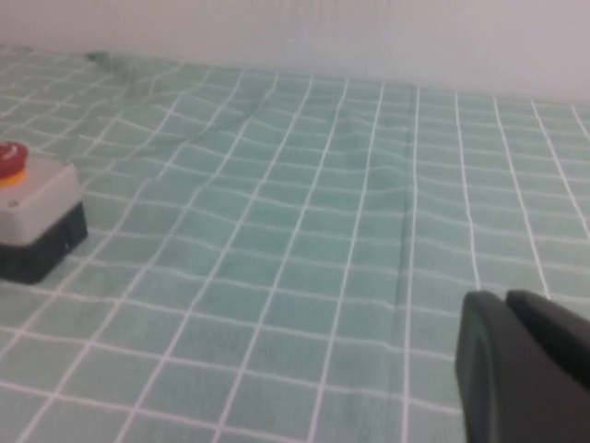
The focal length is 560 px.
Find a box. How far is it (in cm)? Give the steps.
Position in the image: (37, 208)
Endpoints: (43, 157), (43, 276)
Span in the image = 276 − 157 = 119 px
True span ≈ 8.8 cm
Depth = focal length × true span ÷ span in the image = 560 × 8.8 ÷ 119 = 41.4 cm
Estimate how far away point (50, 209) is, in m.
0.40
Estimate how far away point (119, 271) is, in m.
0.41
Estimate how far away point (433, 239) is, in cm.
45.4
